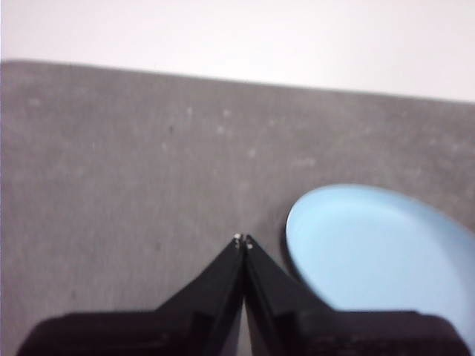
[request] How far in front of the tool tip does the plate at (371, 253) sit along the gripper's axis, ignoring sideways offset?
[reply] The plate at (371, 253) is 0.18 m ahead.
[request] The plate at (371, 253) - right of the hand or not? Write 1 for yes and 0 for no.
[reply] 1
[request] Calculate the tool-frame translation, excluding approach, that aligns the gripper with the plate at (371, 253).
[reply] It's 0.13 m to the right and 0.12 m down.
